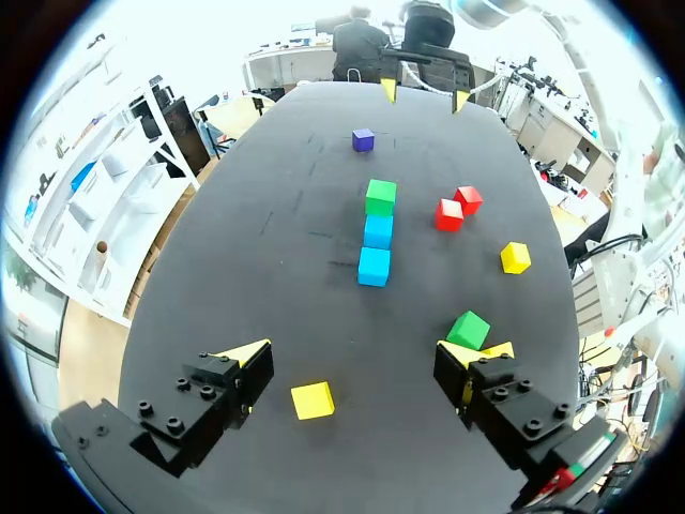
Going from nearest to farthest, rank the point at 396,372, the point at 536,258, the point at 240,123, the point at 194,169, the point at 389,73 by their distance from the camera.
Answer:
the point at 396,372 → the point at 389,73 → the point at 536,258 → the point at 240,123 → the point at 194,169

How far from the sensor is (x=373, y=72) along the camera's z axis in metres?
1.282

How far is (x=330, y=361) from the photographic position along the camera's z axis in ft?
0.686

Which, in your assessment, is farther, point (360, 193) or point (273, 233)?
point (360, 193)

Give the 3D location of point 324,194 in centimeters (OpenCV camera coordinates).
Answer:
(-4.0, -9.8, 31.5)

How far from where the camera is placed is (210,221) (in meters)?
0.295

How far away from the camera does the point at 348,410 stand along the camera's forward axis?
18.5 centimetres

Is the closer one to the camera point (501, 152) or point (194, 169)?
point (501, 152)

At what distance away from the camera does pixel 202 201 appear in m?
0.316

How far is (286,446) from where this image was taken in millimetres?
163

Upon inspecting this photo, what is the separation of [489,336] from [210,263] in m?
0.362

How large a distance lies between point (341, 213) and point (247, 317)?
0.177m

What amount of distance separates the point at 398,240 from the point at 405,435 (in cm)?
22.5

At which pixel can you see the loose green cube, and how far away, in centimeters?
(469, 329), 19.3 centimeters

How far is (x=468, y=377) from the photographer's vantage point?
6.8 cm

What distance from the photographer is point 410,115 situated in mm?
450

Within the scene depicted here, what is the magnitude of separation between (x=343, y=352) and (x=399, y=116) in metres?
0.509

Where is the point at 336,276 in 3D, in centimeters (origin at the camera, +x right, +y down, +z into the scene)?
(-1.8, 1.7, 25.3)
